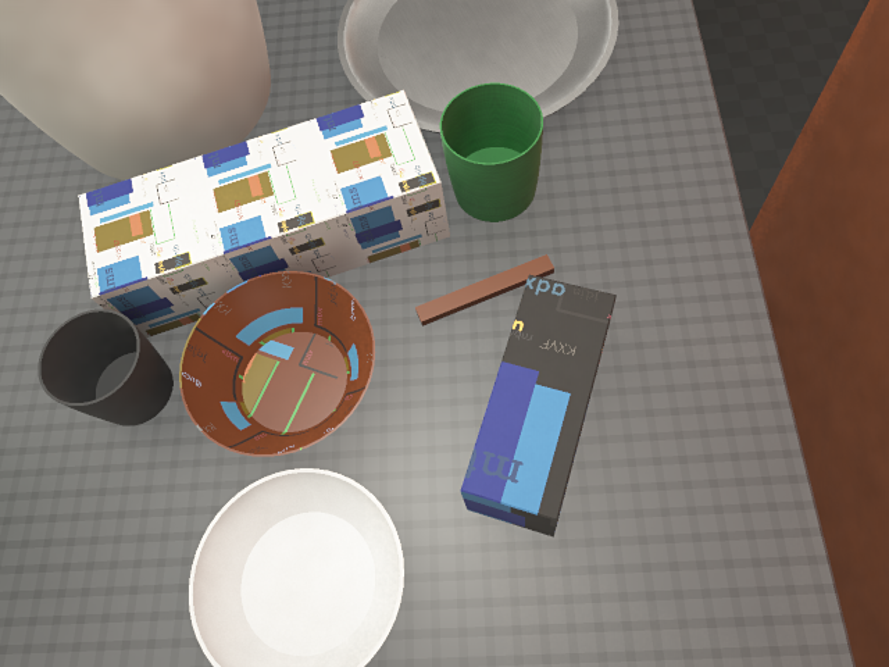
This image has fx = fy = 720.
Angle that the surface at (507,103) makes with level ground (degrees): 89
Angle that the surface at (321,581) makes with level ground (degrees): 0
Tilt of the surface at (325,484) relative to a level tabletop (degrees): 58
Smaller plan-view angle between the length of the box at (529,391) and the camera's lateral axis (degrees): 72
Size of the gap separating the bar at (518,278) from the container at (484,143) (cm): 4
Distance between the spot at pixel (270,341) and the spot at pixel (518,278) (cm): 16
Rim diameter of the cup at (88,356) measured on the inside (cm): 5
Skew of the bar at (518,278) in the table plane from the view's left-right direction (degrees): 22
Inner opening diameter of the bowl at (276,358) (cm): 11
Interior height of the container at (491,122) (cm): 6
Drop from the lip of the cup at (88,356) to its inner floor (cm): 5
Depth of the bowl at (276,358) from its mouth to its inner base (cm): 3
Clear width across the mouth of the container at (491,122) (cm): 6
